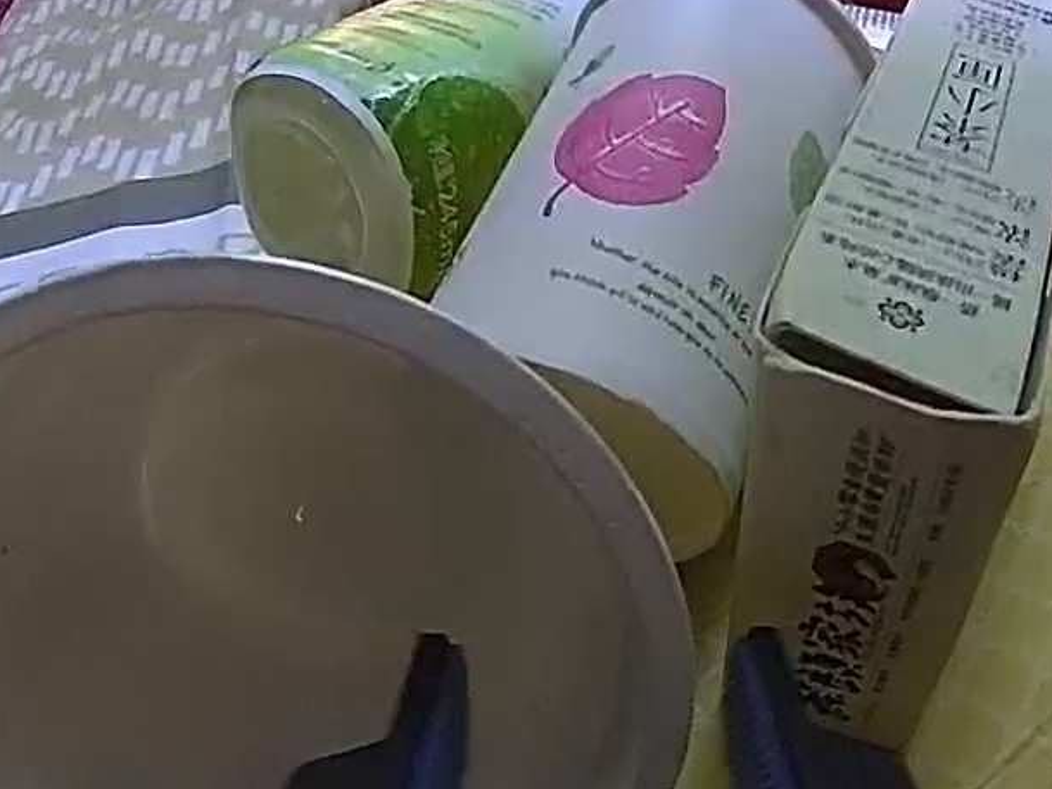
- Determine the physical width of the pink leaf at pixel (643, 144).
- About 0.024 metres
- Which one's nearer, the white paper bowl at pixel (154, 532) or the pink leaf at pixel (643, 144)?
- The white paper bowl
